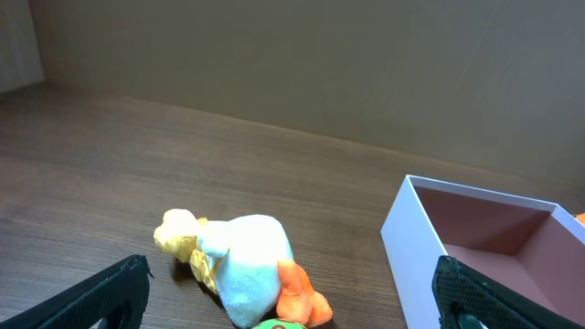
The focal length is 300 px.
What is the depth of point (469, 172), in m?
0.608
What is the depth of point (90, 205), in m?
0.341
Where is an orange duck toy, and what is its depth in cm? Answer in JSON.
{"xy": [303, 307], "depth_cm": 24.2}
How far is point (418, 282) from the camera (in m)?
0.286
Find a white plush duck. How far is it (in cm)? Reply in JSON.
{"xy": [232, 250], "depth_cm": 24.1}
